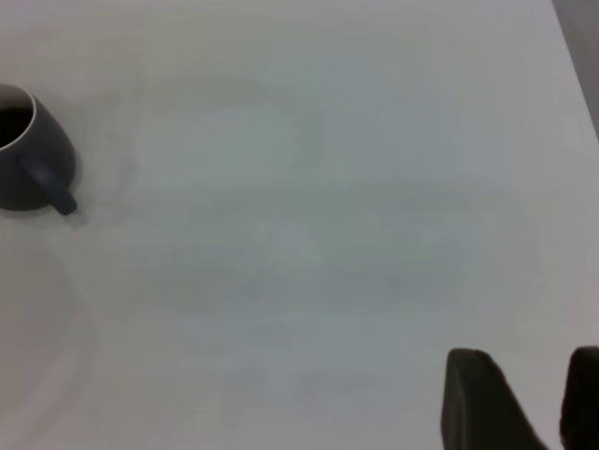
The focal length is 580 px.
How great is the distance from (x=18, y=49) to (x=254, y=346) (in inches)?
17.09

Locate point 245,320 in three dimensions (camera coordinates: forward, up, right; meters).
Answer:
(0.500, -0.082, -0.047)

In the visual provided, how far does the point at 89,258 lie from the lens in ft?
1.724

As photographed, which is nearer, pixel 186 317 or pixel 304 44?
pixel 186 317

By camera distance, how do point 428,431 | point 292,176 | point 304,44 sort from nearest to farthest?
point 428,431 → point 292,176 → point 304,44

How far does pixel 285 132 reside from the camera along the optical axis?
604mm

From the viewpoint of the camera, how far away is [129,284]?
51.4 cm

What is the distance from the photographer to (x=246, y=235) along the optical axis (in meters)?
0.542

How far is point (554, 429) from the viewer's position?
1.516 ft

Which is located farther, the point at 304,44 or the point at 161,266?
the point at 304,44

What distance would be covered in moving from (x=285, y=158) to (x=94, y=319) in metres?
0.235

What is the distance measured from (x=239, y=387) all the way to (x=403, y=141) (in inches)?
11.68

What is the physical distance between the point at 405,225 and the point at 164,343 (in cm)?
24.3

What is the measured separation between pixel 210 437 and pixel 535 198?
1.217 ft

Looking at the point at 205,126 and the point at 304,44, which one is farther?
the point at 304,44

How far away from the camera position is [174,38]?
0.668 metres

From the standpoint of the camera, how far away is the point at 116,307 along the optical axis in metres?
0.503

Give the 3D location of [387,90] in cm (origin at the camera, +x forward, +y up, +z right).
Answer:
(63.7, 14.6, 9.5)

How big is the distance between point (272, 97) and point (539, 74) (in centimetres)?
29.6

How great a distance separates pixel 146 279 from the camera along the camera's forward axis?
51.7 cm

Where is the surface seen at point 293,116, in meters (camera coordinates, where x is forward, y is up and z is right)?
(0.615, 0.114, -0.007)

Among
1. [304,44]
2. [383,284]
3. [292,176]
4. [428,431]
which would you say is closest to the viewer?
[428,431]

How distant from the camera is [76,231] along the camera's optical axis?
1.768 feet
